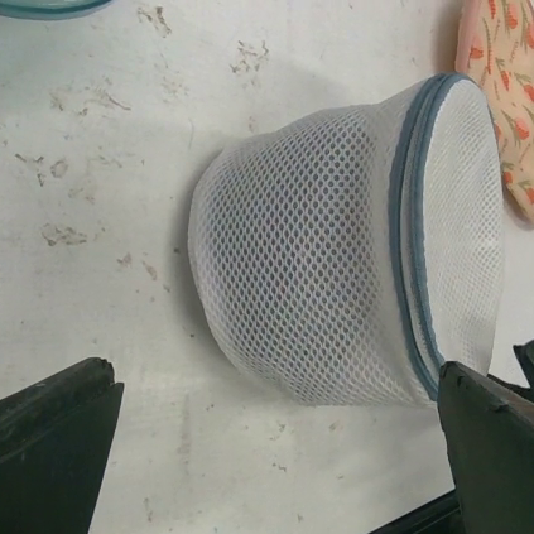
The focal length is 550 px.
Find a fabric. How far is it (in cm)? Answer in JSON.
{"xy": [503, 56], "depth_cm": 53.9}
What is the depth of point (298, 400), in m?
0.304
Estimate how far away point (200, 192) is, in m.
0.304
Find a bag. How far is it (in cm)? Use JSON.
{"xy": [346, 255], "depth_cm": 24.2}
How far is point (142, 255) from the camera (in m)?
0.296
